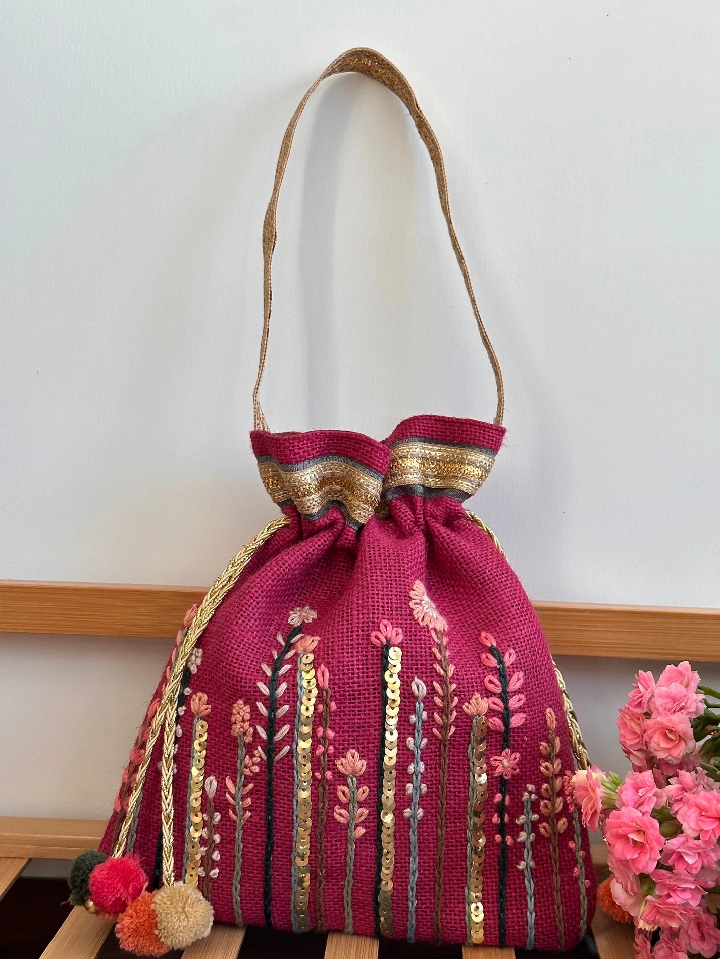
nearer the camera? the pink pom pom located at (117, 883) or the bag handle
pink pom pom
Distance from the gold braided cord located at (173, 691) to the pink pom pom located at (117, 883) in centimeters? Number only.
8.8
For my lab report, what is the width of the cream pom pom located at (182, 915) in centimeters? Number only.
2.7
